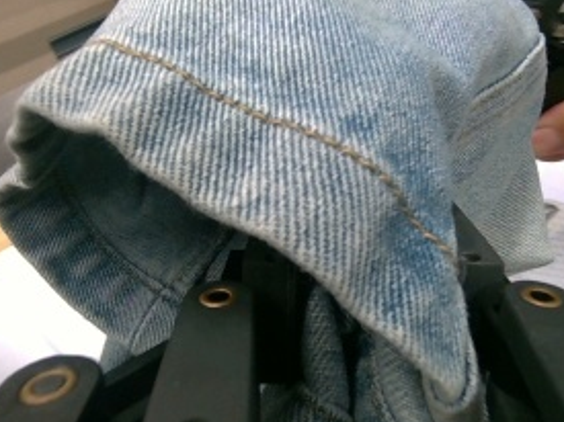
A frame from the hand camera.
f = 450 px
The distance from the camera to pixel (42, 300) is 0.412 m.
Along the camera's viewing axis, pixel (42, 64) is 1.352 m out.
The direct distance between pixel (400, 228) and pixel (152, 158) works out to 0.036 m.
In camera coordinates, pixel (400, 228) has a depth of 0.063 m.
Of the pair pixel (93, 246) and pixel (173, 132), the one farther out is pixel (93, 246).
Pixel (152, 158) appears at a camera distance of 0.062 m.
